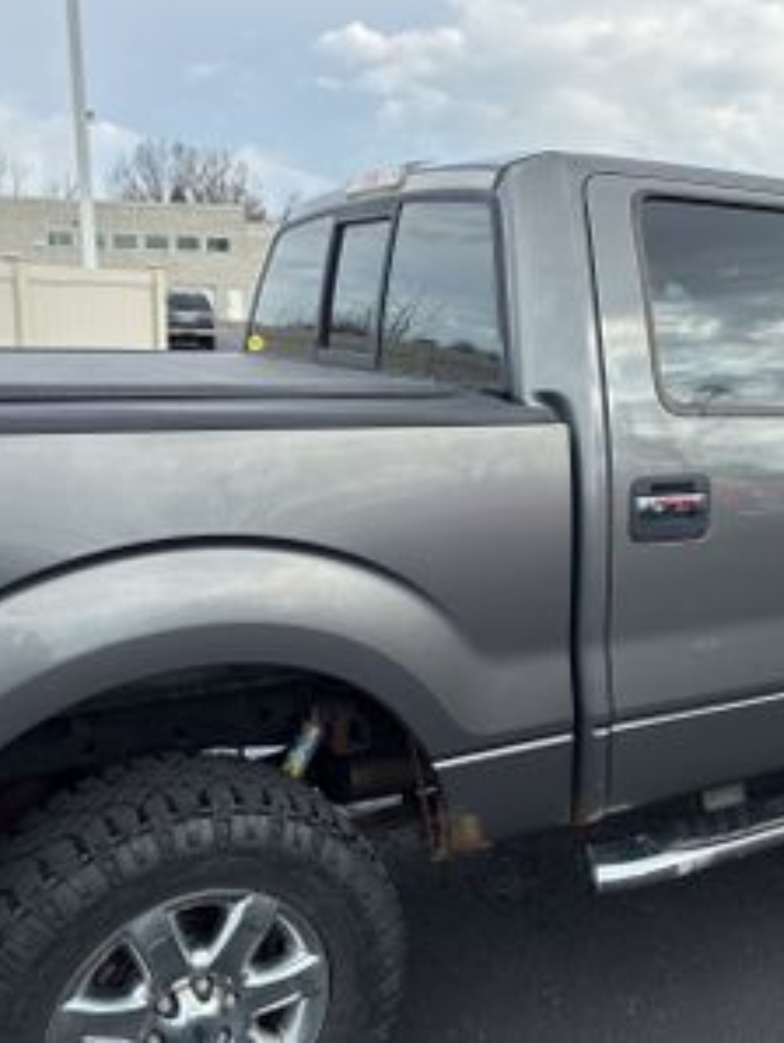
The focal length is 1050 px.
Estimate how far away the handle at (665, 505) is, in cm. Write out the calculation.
Edge pixels: (630, 509), (711, 509)
Real span ≈ 17.2 cm
Span in pixels = 711 - 630 = 81 px
Distance = focal length × real span / span in pixels = 1050 × 17.2 / 81 = 223.0 cm
